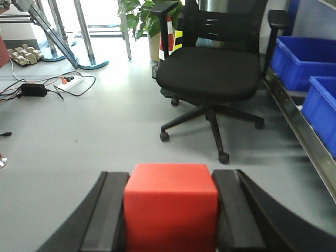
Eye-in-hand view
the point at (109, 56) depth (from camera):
8.1 feet
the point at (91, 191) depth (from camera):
0.3 feet
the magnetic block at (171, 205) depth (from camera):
0.3 feet
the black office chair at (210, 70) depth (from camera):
4.1 feet
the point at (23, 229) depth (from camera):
3.6 feet
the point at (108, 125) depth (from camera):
5.4 feet
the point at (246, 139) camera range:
4.8 feet
